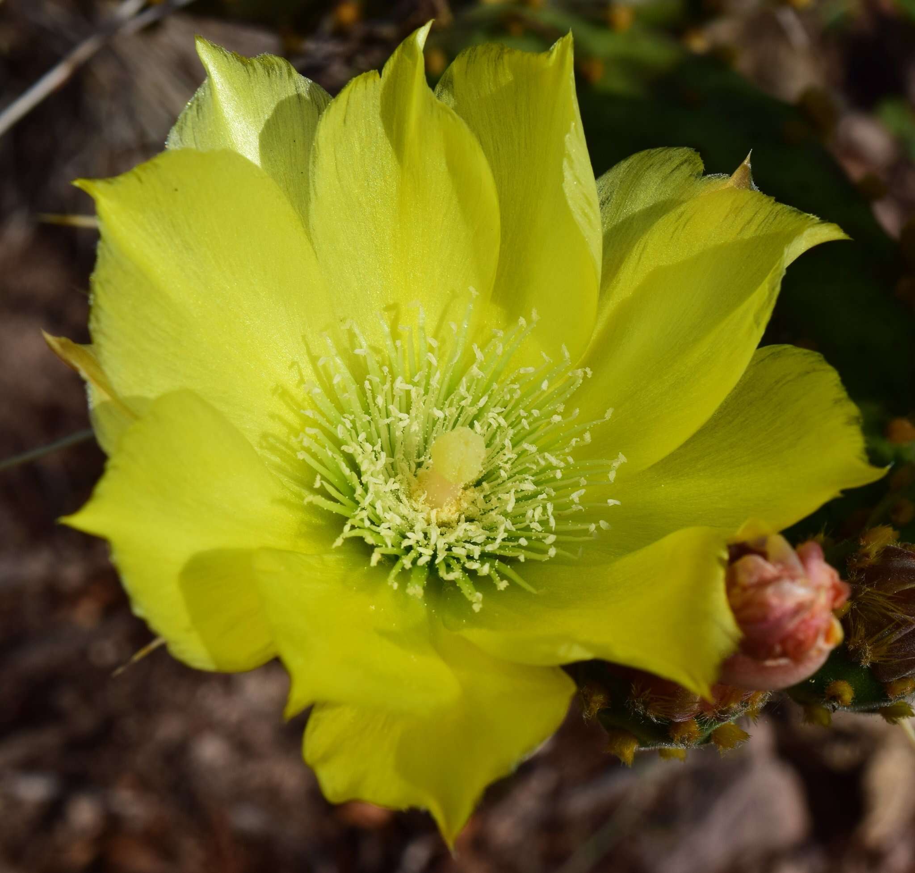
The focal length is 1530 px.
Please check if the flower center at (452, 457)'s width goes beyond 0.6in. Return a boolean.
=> true
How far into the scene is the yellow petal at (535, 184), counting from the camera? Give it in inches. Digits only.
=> 6.2
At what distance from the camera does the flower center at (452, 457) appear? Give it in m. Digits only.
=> 0.162
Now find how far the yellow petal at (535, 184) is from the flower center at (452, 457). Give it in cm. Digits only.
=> 3.0
